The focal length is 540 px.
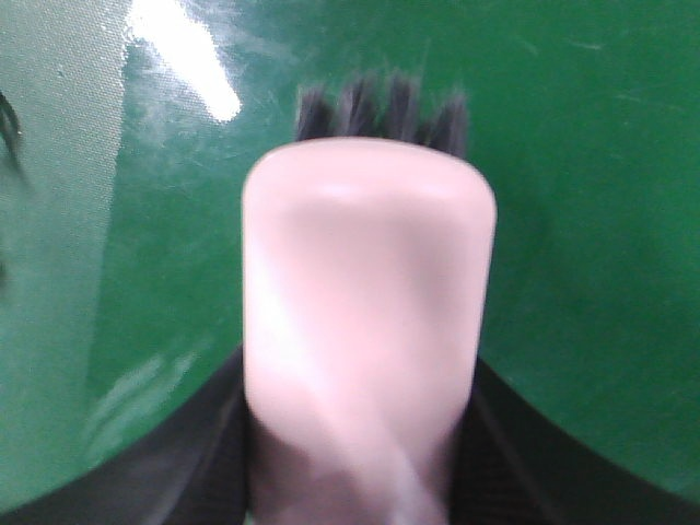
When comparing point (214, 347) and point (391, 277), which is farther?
point (214, 347)

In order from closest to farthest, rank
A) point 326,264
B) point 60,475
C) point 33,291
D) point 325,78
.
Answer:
point 326,264, point 325,78, point 33,291, point 60,475

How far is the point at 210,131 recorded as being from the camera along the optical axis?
21.6 centimetres

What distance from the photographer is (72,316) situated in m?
0.24

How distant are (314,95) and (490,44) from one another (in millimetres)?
82

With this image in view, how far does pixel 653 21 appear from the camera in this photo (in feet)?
0.66

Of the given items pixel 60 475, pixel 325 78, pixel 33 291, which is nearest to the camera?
pixel 325 78

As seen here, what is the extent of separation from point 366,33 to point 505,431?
164 mm

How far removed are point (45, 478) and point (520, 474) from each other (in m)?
0.26

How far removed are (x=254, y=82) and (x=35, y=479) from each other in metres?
0.21

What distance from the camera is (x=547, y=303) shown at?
230mm

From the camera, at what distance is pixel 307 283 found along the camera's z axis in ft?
0.27

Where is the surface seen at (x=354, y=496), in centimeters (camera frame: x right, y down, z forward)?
(0.1, 4.2, 9.1)

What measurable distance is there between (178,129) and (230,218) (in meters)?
0.04

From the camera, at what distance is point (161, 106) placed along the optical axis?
21.4 cm

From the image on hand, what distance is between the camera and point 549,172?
21.6 centimetres

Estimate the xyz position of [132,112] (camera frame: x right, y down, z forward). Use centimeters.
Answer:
(-8.6, -5.3, 21.5)

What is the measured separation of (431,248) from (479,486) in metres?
0.05

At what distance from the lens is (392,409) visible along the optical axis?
8.7 cm

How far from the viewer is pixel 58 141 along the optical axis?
0.22m

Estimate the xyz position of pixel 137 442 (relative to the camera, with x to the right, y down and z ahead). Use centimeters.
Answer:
(-3.1, 2.9, 8.1)

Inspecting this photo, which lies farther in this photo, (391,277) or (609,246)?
(609,246)
